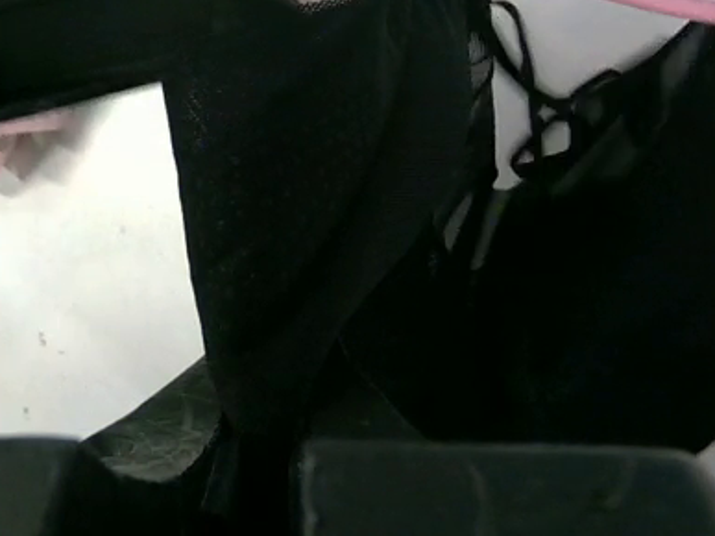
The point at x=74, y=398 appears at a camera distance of 38.6 centimeters.
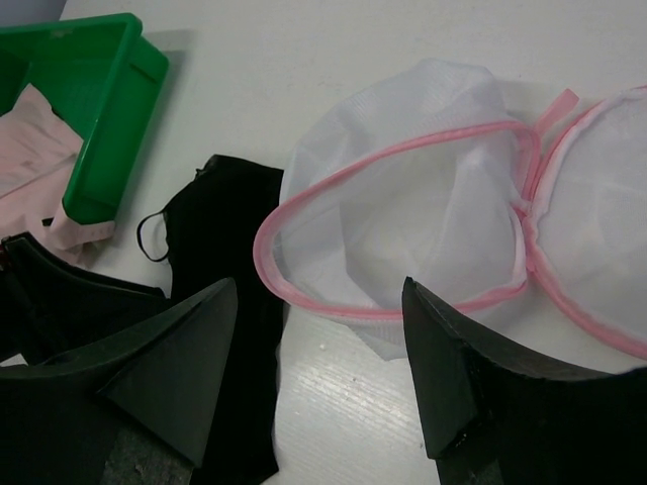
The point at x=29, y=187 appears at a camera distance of 42.0 centimeters.
